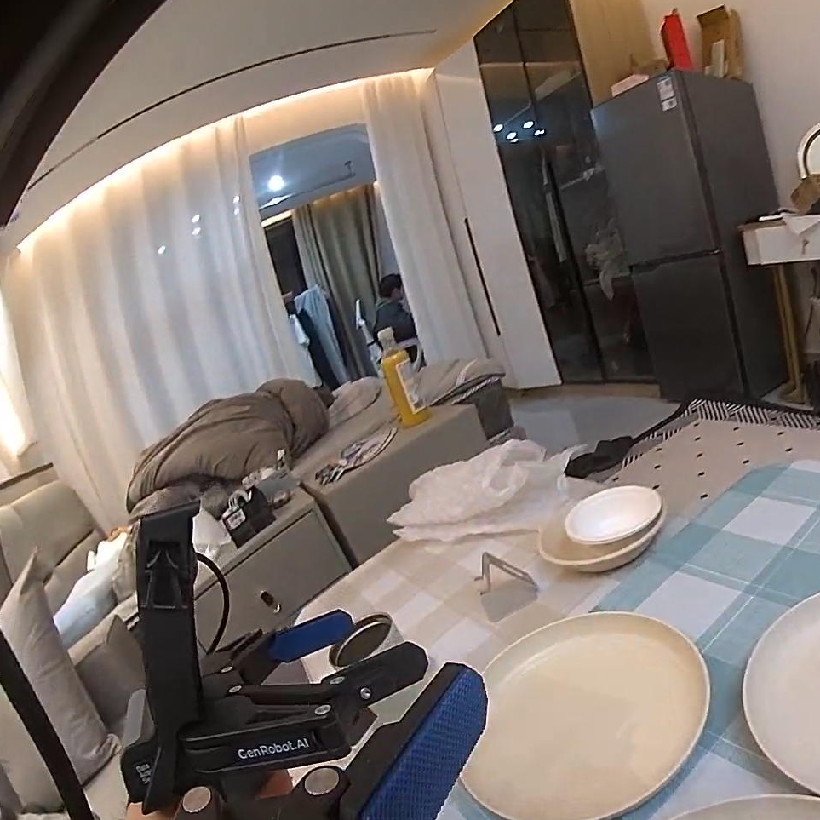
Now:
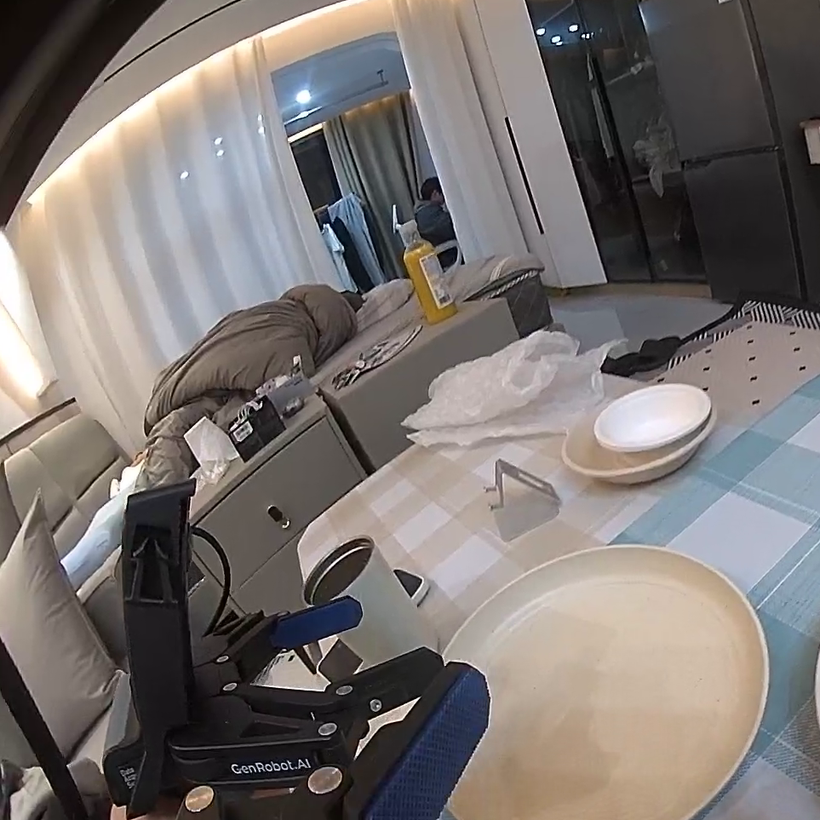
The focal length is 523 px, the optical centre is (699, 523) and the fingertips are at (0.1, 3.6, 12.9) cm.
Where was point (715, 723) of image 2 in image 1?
[669, 730]
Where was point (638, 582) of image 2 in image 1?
[607, 640]
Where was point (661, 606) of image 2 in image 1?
[629, 654]
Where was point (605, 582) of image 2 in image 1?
[580, 642]
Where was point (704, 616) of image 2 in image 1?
[660, 659]
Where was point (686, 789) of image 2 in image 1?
[654, 773]
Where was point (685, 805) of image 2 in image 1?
[648, 786]
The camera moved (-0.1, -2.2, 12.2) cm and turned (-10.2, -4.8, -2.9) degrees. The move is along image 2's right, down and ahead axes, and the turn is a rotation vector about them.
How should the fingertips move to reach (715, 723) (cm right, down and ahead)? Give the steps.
Same point in image 1: (669, 730)
Lens distortion: small
With the camera's turn undone = (669, 730) rotated by (10.2, 4.8, 2.9) degrees = (706, 628)
Shift in y = 628 − 723 = -95 px
Pixels from centre = 628 − 523 = 105 px
Depth = (focal length × move down − pixels from centre × move ahead) ÷ shift = (523 × (-2.2) − 105 × 12.2) ÷ (-95) = (-1150.6 − 1281) ÷ (-95) = -2431.6 ÷ (-95) = 25.6 cm
Right of the camera ≈ 0.8 cm
Down from the camera ≈ 10.3 cm
Offset = (right, down, depth) − fingertips = (0.8, 10.3, 25.6) − (0.1, 3.6, 12.9) = (0.7, 6.7, 12.7) cm
Would the fingertips close on that exact spot? no
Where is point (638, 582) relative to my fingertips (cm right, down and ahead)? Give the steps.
Same point in image 1: (607, 640)
Lens distortion: too large to triangulate
Depth ≈ 34.4 cm
Right of the camera = (x − centre x) × depth ÷ focal length = (638 − 699) × 34.4 ÷ 523 = -4.0 cm
Down from the camera = (y − centre y) × depth ÷ focal length = (582 − 523) × 34.4 ÷ 523 = 3.9 cm
Offset = (right, down, depth) − fingertips = (-4.0, 3.9, 34.4) − (0.1, 3.6, 12.9) = (-4.1, 0.3, 21.5) cm
Would the fingertips close on that exact spot? no
